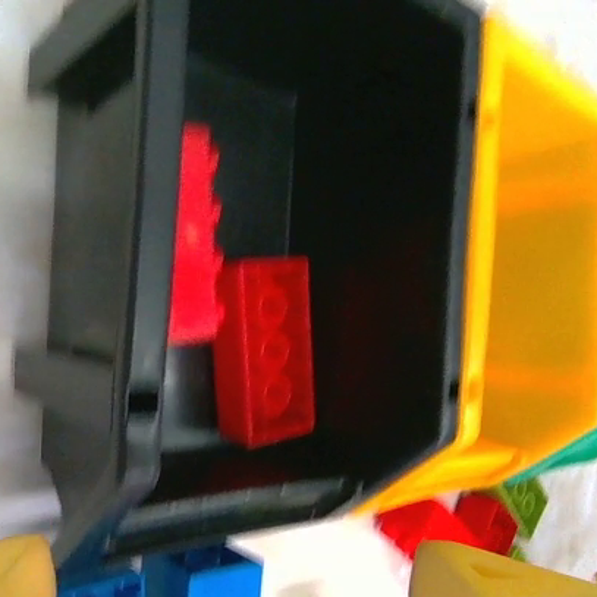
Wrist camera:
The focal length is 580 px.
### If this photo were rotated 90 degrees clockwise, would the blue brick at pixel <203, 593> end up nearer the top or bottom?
top

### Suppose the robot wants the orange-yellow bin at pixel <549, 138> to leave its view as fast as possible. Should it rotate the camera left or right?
left

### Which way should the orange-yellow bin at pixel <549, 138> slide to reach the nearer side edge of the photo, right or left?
right

